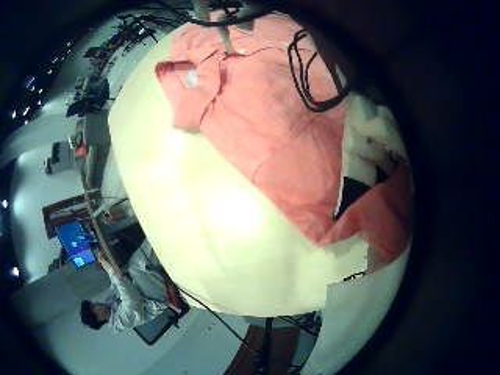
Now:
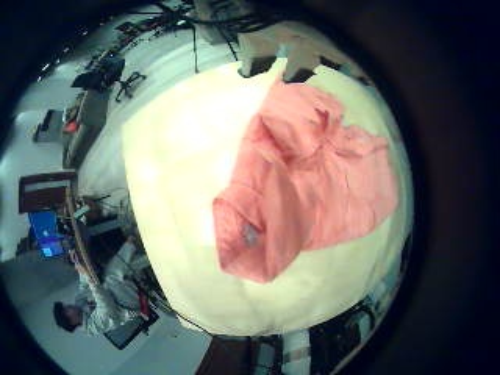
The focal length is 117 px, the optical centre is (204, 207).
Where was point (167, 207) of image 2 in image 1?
[136, 151]
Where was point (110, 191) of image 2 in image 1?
hidden
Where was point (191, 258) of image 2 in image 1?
[161, 194]
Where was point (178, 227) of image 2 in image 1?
[145, 164]
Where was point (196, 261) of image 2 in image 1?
[166, 196]
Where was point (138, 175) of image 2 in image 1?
[119, 143]
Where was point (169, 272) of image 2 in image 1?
[153, 225]
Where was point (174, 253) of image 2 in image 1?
[149, 197]
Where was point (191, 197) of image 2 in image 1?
[148, 130]
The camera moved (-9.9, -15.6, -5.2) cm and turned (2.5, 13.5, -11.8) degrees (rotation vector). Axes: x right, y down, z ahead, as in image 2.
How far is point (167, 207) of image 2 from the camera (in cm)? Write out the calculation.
Same point in image 1: (136, 151)
Lens distortion: too large to triangulate
Estimated depth ≈ 25.3 cm
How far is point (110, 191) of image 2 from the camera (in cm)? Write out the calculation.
Same point in image 1: hidden, so can't triangulate
Estimated depth ≈ 159.7 cm
